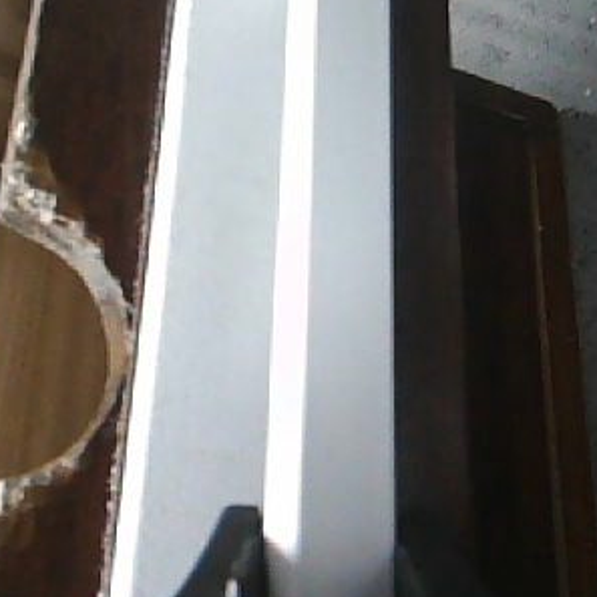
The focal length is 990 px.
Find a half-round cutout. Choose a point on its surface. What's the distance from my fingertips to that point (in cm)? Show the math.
Where the fingertips would meet: pixel (327, 575), depth ≈ 11.6 cm
Half-round cutout: pixel (59, 354), depth ≈ 13.2 cm
Forward = object depth - fingertip depth = 13.2 - 11.6 = 1.6 cm
Right of the fingertips ≈ -3.6 cm
Down from the fingertips ≈ -2.5 cm
Straight-line distance = √(forward² + right² + down²) = √(1.6² + (-3.6)² + (-2.5)²) = 4.7 cm
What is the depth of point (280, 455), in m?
0.101
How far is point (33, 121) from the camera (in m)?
0.142
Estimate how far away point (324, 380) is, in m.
0.104
